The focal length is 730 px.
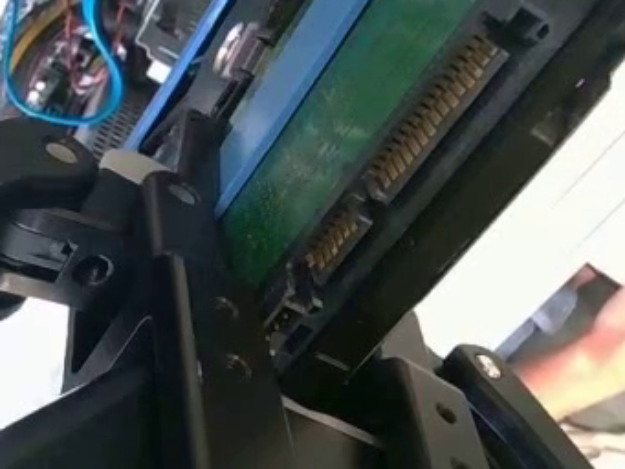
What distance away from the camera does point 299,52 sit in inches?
5.03

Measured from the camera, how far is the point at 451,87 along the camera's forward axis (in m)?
0.10

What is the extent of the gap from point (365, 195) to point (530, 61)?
0.03m

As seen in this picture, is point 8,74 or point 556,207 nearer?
point 8,74

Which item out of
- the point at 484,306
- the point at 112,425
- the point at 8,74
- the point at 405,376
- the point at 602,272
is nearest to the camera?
the point at 112,425

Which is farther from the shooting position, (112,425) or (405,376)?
(405,376)

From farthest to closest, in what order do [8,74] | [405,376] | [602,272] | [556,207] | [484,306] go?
[602,272] > [484,306] > [556,207] > [8,74] > [405,376]

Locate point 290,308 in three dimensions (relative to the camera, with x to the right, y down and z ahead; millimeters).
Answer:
(-3, 11, 110)

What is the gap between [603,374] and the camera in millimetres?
706

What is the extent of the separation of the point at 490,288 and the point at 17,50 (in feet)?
1.18

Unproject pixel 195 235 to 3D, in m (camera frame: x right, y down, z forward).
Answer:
(-0.017, 0.000, 0.104)

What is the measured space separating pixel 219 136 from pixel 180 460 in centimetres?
8.5

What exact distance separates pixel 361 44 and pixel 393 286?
0.125 feet

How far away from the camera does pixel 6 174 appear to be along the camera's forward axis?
0.09 meters

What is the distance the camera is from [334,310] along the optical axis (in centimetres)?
10.8

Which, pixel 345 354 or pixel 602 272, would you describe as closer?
pixel 345 354

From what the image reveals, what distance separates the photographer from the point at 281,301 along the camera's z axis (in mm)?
108

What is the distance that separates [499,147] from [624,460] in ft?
2.80

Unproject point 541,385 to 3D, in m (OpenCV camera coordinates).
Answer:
(0.217, 0.144, 0.731)

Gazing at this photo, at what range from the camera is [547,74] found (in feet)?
0.30

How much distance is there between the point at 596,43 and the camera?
8.8 centimetres

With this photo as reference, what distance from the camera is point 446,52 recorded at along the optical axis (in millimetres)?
96

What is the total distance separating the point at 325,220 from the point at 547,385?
678 mm
